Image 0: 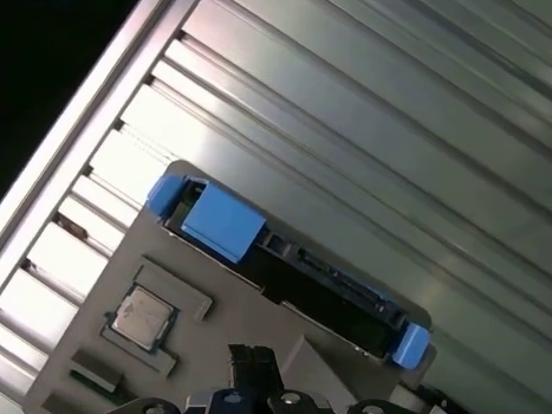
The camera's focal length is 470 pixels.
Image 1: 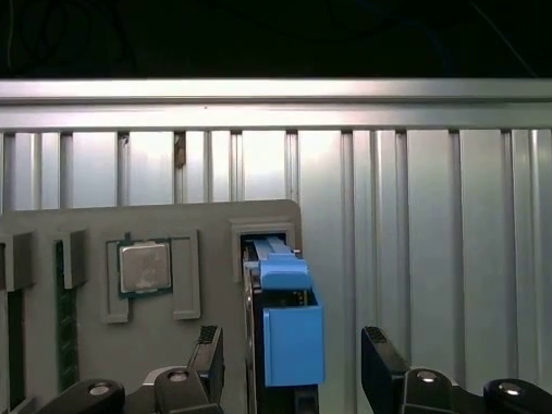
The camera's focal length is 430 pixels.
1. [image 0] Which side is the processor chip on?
Left
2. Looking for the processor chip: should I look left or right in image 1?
Left
